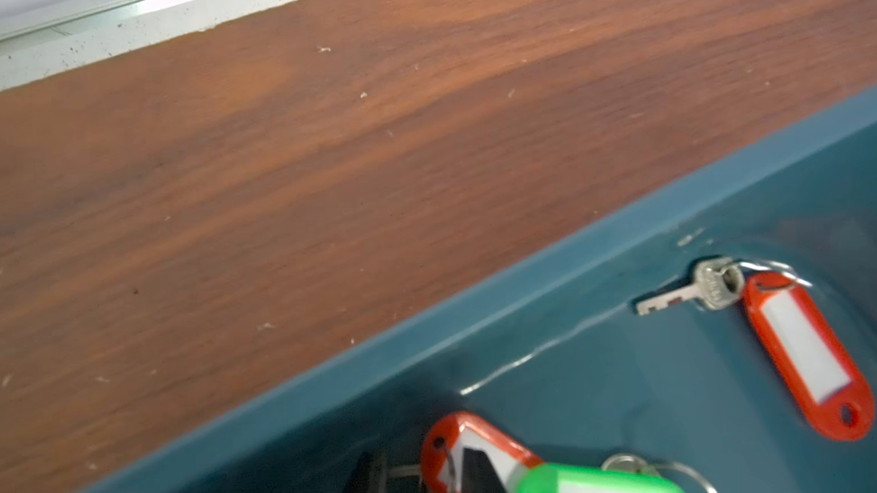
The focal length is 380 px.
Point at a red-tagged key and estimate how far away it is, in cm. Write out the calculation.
Position in the image: (825, 381)
Edge pixels: (779, 372), (837, 339)
Size in pixels = √((837 - 779)² + (372 - 339)²) = 67 px
True size ≈ 2.0 cm
Distance = focal length × true size / size in pixels = 380 × 2.0 / 67 = 11.3 cm
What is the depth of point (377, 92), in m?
0.14
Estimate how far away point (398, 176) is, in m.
0.13
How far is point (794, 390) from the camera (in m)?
0.11
